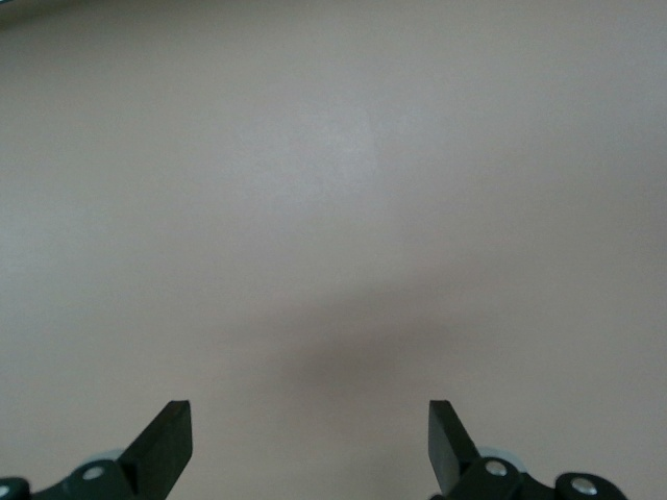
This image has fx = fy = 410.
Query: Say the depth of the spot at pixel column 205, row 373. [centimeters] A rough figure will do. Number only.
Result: 57
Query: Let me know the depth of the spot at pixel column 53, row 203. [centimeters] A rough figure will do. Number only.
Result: 55
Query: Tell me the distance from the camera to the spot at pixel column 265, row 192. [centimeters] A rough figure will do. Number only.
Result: 54
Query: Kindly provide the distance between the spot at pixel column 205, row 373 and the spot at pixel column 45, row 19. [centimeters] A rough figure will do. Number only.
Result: 51
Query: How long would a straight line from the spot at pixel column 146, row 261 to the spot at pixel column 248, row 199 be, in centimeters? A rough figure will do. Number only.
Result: 17
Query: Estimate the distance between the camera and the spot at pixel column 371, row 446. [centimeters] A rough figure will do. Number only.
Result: 57
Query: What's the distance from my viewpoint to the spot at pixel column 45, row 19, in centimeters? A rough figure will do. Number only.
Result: 52
